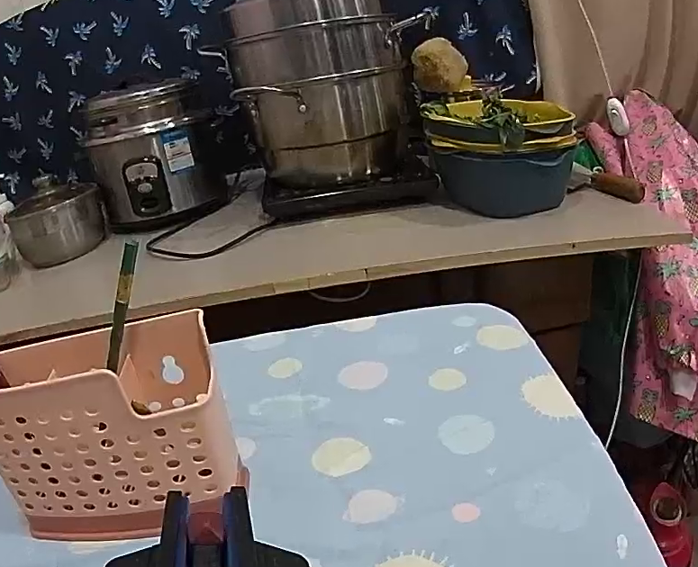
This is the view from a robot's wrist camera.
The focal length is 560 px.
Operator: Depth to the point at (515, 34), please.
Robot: 1.029 meters.
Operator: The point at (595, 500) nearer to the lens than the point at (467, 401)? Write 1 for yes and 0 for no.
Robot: 1
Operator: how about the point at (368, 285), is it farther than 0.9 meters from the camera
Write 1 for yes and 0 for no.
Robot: 0
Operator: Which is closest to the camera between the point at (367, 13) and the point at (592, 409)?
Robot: The point at (367, 13).
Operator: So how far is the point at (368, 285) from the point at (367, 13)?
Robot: 0.413 meters.
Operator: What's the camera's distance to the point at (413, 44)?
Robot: 1.033 meters.
